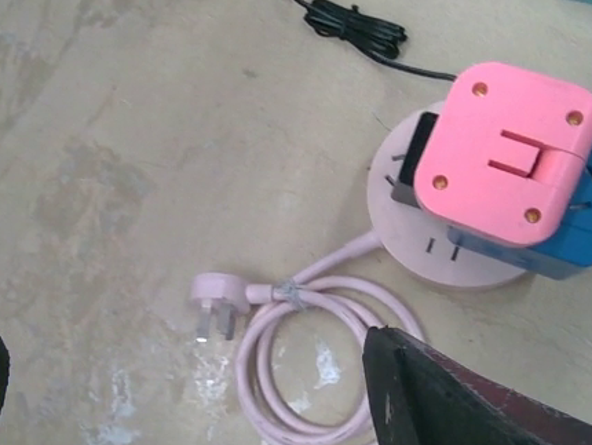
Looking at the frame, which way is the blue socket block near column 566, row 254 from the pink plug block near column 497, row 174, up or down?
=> Down.
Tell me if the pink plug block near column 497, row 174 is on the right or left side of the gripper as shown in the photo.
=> Right.
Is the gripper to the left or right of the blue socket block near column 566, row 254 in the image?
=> Left.
